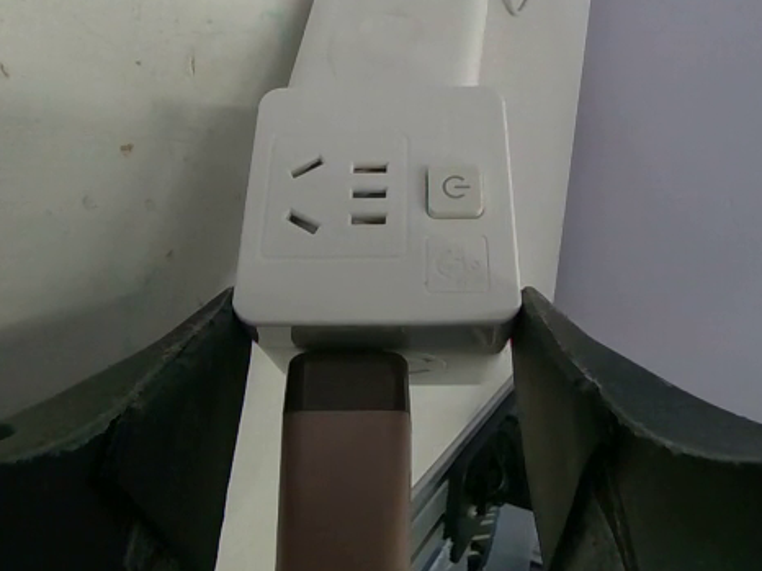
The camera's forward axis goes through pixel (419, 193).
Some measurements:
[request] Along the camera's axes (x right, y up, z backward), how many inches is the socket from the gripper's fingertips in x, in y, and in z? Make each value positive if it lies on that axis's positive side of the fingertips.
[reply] [0.0, 0.8, 0.4]
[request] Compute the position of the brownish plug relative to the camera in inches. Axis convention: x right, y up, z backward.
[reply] [-0.6, -2.0, -4.9]
